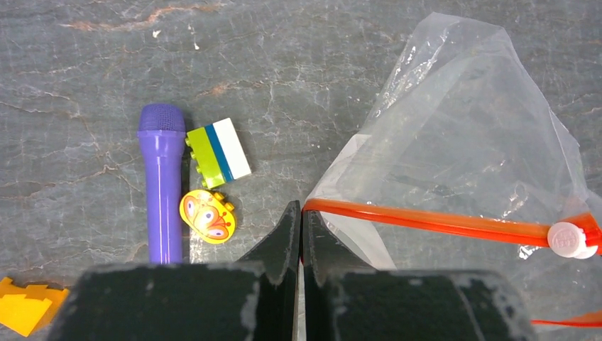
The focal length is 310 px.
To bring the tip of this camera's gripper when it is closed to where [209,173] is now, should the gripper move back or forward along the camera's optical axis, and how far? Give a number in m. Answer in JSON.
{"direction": "forward", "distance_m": 0.172}

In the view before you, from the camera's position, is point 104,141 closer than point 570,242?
No

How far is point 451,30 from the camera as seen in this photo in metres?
0.40

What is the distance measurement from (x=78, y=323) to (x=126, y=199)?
35.6 cm

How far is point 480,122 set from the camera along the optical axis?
40.3cm

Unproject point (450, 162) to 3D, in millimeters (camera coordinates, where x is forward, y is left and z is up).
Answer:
(394, -186, 12)

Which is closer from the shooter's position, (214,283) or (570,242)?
(214,283)

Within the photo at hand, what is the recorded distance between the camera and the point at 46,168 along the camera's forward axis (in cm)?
32.9

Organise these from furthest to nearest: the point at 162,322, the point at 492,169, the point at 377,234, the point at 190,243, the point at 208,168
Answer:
1. the point at 492,169
2. the point at 377,234
3. the point at 190,243
4. the point at 208,168
5. the point at 162,322

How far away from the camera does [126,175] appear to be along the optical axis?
13.37 inches

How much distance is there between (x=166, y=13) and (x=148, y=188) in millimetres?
207

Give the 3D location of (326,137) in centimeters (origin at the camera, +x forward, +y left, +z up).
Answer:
(37.2, -2.4, 4.1)

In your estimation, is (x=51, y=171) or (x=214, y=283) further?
(x=51, y=171)

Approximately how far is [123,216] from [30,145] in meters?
0.12

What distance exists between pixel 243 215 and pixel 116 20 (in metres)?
0.27

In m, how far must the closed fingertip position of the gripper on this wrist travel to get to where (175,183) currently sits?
0.22

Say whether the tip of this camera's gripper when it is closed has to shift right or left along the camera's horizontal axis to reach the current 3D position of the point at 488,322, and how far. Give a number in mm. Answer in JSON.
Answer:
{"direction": "right", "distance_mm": 20}

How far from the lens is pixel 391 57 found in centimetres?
38.9

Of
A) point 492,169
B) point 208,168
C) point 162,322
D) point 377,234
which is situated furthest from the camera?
point 492,169

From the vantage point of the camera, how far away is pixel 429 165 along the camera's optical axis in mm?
390

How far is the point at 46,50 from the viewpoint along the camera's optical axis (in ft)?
1.10

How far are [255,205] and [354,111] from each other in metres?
0.17

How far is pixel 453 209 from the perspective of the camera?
0.39m

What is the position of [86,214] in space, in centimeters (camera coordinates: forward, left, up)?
(33.2, 23.9, -4.7)

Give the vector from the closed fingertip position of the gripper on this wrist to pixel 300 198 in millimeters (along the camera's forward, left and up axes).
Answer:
(215, 4, -13)

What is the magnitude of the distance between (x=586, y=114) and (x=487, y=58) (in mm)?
164

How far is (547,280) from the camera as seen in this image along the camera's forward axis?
40.1 centimetres
